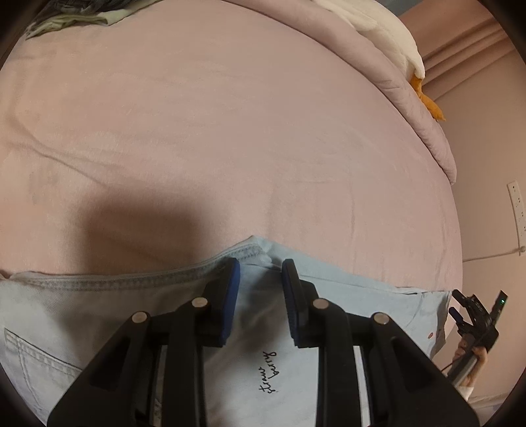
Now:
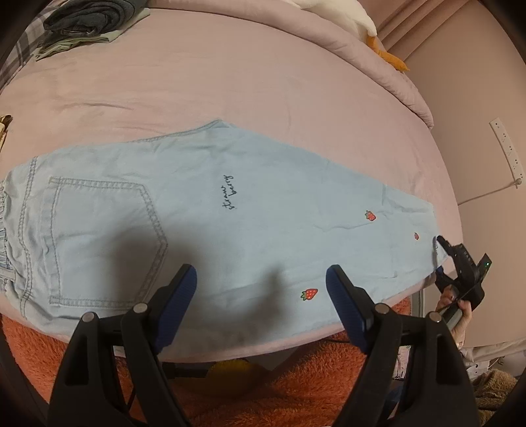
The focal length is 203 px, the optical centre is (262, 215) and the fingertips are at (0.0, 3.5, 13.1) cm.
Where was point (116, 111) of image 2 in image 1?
[77, 181]
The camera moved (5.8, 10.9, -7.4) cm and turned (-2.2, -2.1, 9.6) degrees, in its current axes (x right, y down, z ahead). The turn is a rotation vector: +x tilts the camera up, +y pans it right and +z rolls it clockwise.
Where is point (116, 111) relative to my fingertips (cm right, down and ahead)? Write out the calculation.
Same point in image 1: (77, 181)
Lens distortion: too large to triangulate
Depth by eye ≈ 15.5 cm
Right of the camera ≈ -16.0 cm
Down from the camera ≈ -11.4 cm
Offset = (right, down, depth) - fingertips = (-16.0, -11.4, 15.5) - (0.0, 3.5, 13.1) = (-16.0, -14.9, 2.4) cm
Would the fingertips close on that exact spot? no
